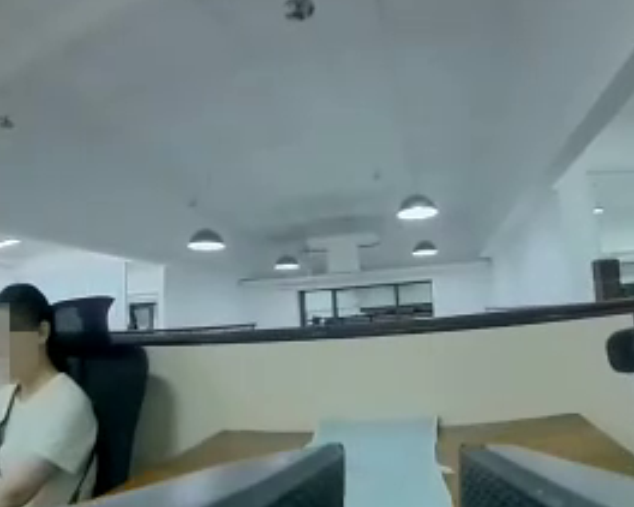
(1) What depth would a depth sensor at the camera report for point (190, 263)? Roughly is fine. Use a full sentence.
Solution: Measured from the camera, point (190, 263) is 612 centimeters away.
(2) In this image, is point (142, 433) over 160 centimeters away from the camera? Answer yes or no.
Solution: no
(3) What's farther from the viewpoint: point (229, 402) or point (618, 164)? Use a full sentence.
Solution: Comparing how far point (229, 402) and point (618, 164) are from the camera, the farther is point (618, 164).
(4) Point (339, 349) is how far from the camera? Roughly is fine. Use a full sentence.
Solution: The depth of point (339, 349) is 91 centimeters.
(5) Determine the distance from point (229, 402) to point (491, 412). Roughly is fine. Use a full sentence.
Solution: The actual distance between point (229, 402) and point (491, 412) is close to 71 centimeters.
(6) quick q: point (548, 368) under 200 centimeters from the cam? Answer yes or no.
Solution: yes
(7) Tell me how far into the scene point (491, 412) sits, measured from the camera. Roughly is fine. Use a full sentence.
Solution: The camera sees point (491, 412) at a depth of 77 centimeters.
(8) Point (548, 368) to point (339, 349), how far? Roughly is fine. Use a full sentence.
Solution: In the real scene, point (548, 368) and point (339, 349) are separated by 54 centimeters, point to point.
